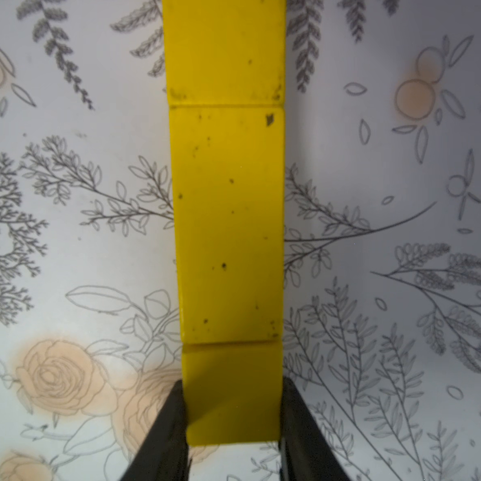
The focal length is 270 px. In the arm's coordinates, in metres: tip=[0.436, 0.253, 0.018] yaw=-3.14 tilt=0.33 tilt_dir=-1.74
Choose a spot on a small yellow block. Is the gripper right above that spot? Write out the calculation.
Small yellow block: at (231, 373)
Going straight down, the gripper lands at: (232, 394)
Gap right in the image ≈ -0.001 m
Gap up in the image ≈ 0.015 m
Image right, in the arm's axes = (cos(yaw), sin(yaw)) = (cos(-3.14), sin(-3.14)) = (-1.000, -0.002)
Image up, in the arm's axes = (-sin(yaw), cos(yaw)) = (0.002, -1.000)
Move = gap right × image right + gap up × image up = -0.001 × (-1.000, -0.002) + 0.015 × (0.002, -1.000) = (0.001, -0.015) m
Target = tip + move = (0.436, 0.253) + (0.001, -0.015) = (0.437, 0.238) m
Length of the move = √(0.001² + (-0.015)²) = 0.015 m
Lined up (within 0.02 m)? 0.015 < 0.02, so yes
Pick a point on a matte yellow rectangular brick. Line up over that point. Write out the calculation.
Matte yellow rectangular brick: at (222, 30)
Going straight down, the gripper lands at: (232, 394)
Gap right in the image ≈ -0.004 m
Gap up in the image ≈ 0.100 m
Image right, in the arm's axes = (cos(yaw), sin(yaw)) = (cos(-3.14), sin(-3.14)) = (-1.000, -0.002)
Image up, in the arm's axes = (-sin(yaw), cos(yaw)) = (0.002, -1.000)
Move = gap right × image right + gap up × image up = -0.004 × (-1.000, -0.002) + 0.100 × (0.002, -1.000) = (0.004, -0.100) m
Target = tip + move = (0.436, 0.253) + (0.004, -0.100) = (0.440, 0.153) m
Length of the move = √(0.004² + (-0.100)²) = 0.100 m
Lined up already (within 0.02 m)? 0.100 ≥ 0.02, so no
